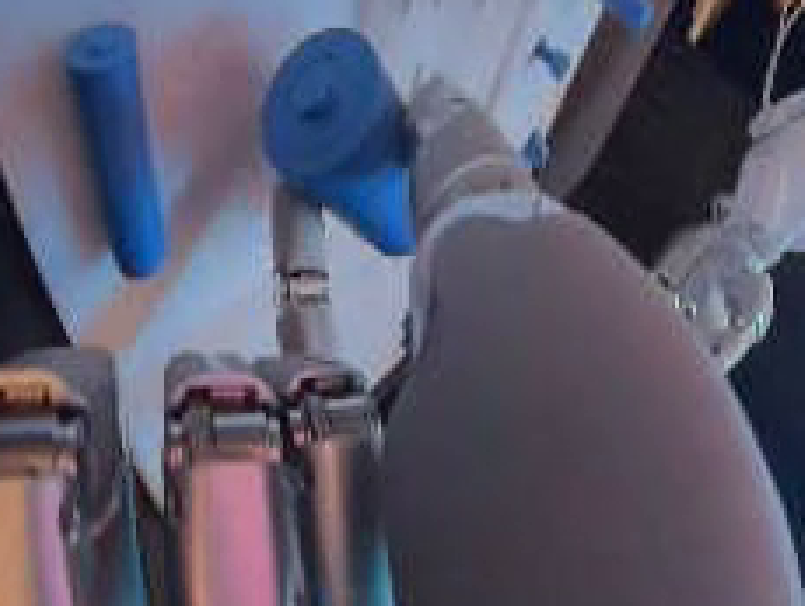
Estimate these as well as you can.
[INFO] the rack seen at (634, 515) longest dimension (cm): not in frame
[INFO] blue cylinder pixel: (117, 145)
